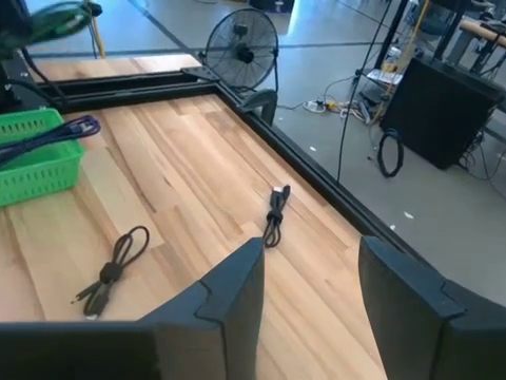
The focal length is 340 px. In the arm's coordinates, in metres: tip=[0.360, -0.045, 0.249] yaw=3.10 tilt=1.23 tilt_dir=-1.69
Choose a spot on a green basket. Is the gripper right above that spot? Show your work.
Green basket: pixel (43, 172)
Spot straight below the gripper: below the image
Gap right in the image ≈ -0.245 m
Gap up in the image ≈ 0.241 m
Image right, in the arm's axes = (cos(yaw), sin(yaw)) = (cos(3.10), sin(3.10)) = (-0.999, 0.042)
Image up, in the arm's axes = (-sin(yaw), cos(yaw)) = (-0.042, -0.999)
Move = gap right * image right + gap up * image up = -0.245 * (-0.999, 0.042) + 0.241 * (-0.042, -0.999) = (0.235, -0.251) m
Target = tip + move = (0.360, -0.045) + (0.235, -0.251) = (0.595, -0.296) m
Distance to move = sqrt(0.235^2 + (-0.251)^2) = 0.344 m
Lined up (within 0.02 m)? 0.344 >= 0.02, so no
